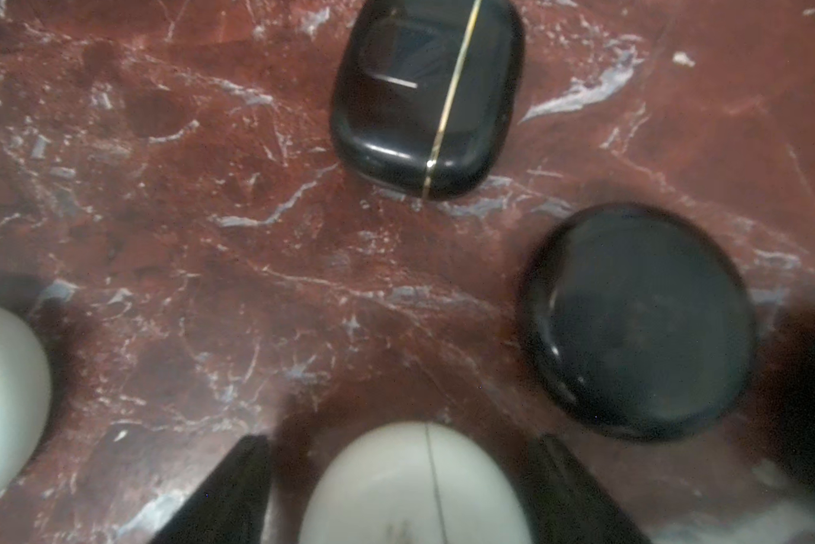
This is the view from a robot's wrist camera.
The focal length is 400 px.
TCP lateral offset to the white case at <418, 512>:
0.4 centimetres right
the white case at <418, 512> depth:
7.7 centimetres
